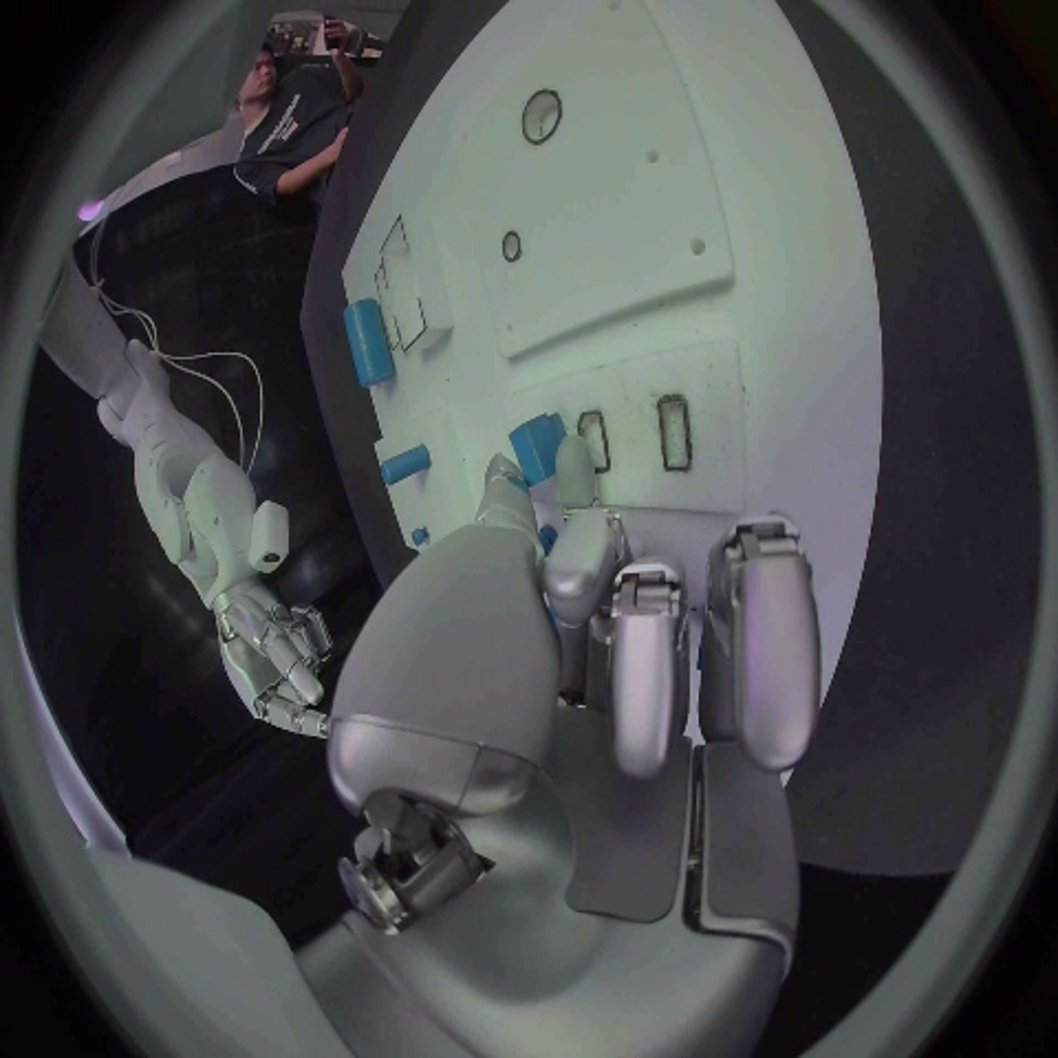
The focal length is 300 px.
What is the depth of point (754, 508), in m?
0.099
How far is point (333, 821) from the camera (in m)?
0.487
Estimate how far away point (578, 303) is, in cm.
10.9
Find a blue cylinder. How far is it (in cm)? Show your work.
Position in the image: (364, 329)
Edge pixels: (359, 303), (378, 382)
Span in pixels = sqrt((378 - 359)^2 + (382 - 303)^2) = 81 px
True span: about 5.9 cm
Depth = focal length * true span / span in pixels = 300 * 5.9 / 81 = 21.9 cm
